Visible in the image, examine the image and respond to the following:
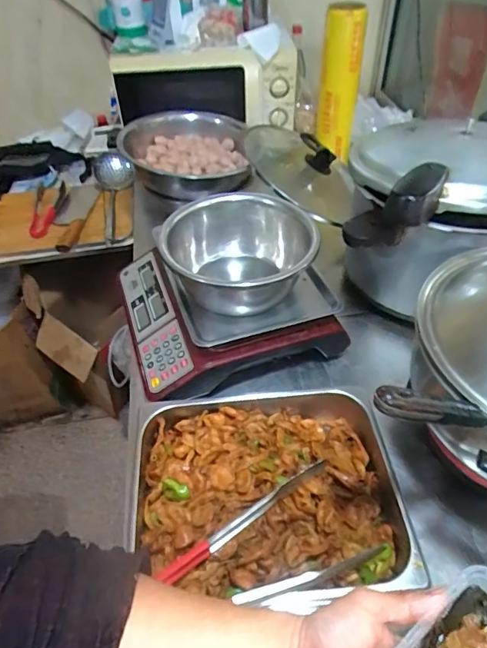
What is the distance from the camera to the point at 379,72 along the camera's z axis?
1.500 metres

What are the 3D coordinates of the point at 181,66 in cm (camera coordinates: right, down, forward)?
(-15.2, -63.6, 110.2)

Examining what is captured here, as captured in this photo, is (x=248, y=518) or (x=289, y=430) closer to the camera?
(x=248, y=518)

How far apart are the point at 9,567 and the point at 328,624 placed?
0.217 m

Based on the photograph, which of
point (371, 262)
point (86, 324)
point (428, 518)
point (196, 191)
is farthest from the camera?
point (86, 324)

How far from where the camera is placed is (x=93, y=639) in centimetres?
27.8

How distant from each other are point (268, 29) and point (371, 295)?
76.1 cm

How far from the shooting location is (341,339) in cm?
72.0

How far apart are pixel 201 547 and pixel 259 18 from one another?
126.0cm

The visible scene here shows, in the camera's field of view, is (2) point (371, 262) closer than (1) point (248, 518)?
No

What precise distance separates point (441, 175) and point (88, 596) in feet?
2.052

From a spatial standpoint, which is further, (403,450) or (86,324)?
(86,324)

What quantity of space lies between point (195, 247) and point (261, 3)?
0.803 metres

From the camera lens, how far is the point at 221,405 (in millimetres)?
631

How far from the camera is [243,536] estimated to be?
1.682ft

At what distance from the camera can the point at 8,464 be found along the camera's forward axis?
1.556 m

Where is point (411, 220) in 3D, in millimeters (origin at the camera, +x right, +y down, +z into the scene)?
(223, -138, 600)

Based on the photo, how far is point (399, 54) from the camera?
1441mm

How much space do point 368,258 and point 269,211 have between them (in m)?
0.177

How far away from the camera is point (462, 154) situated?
768mm

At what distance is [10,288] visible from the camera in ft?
4.708

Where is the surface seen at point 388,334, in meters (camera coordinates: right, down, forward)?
(0.259, 0.019, 0.810)

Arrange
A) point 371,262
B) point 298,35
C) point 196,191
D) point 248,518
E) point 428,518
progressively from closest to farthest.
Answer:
point 248,518, point 428,518, point 371,262, point 196,191, point 298,35
